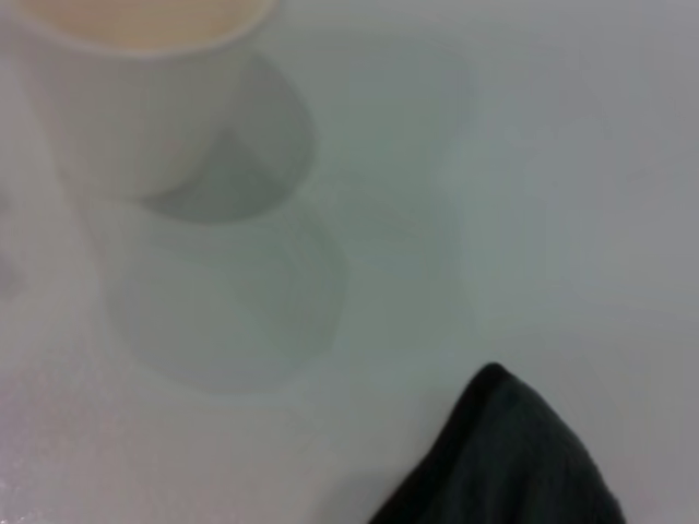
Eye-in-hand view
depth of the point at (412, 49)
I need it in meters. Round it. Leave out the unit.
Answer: 0.28
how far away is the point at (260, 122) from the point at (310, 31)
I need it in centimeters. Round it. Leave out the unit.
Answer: 5
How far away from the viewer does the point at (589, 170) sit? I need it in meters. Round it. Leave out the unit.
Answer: 0.28
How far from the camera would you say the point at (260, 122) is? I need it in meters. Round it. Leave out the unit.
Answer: 0.24
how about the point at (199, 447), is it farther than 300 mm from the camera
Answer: No
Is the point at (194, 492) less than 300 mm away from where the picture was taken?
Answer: Yes
